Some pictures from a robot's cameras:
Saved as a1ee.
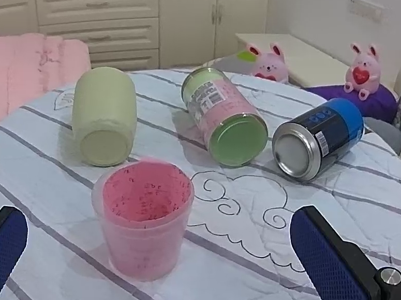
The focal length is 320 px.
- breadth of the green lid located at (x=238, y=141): 6 cm.
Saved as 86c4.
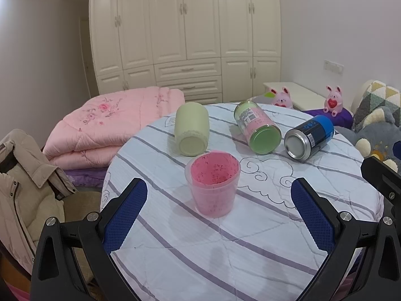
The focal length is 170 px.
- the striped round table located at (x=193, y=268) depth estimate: 14 cm.
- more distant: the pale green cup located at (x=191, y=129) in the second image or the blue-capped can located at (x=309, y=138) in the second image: The pale green cup.
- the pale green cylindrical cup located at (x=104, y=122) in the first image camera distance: 31 cm.
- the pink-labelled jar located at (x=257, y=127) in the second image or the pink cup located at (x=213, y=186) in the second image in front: The pink cup.
